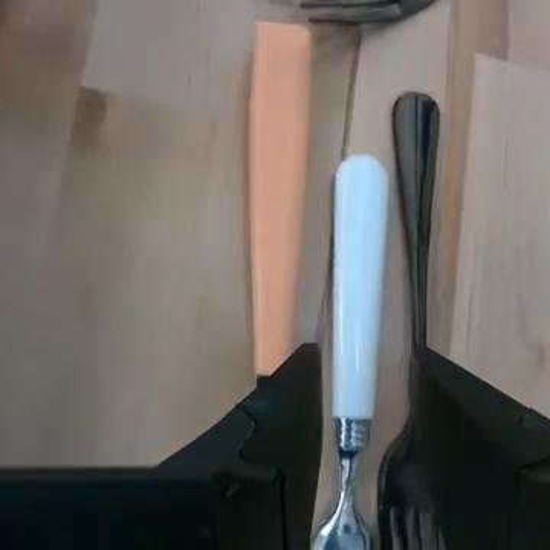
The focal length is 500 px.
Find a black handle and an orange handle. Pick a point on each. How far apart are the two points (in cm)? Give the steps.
Black handle: pixel (414, 109), depth ≈ 17.4 cm
Orange handle: pixel (281, 54), depth ≈ 16.0 cm
Offset across the image ≈ 4.8 cm
Depth offset = 17.4 - 16.0 = 1.4 cm
Total distance = sqrt(offset across the image^2 + depth offset^2) = sqrt(4.8^2 + 1.4^2) = 5.0 cm
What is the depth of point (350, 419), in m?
0.15
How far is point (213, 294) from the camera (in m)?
0.15
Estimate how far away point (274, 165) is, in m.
0.16
